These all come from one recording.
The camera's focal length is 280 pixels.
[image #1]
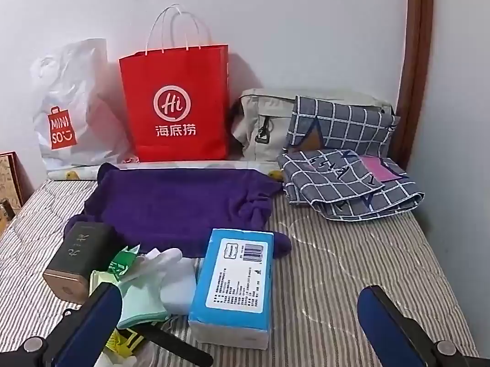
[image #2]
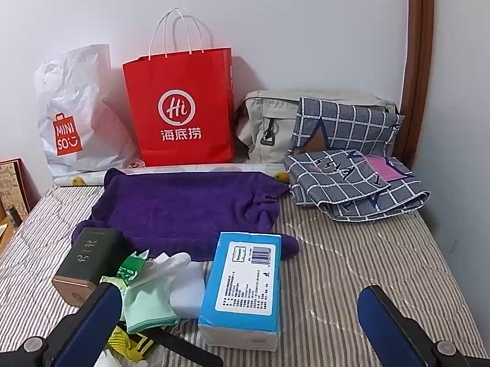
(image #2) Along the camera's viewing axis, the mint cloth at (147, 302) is 312 millimetres out.
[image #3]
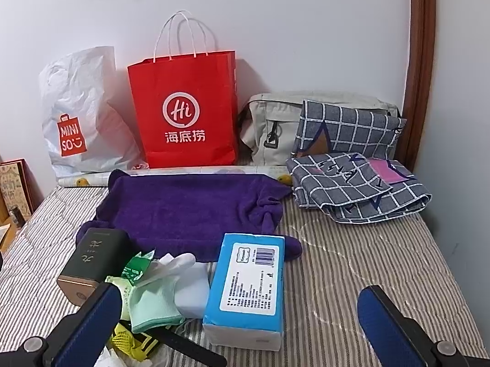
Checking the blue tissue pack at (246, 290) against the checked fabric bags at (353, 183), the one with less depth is the blue tissue pack.
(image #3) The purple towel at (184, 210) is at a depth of 555 millimetres.
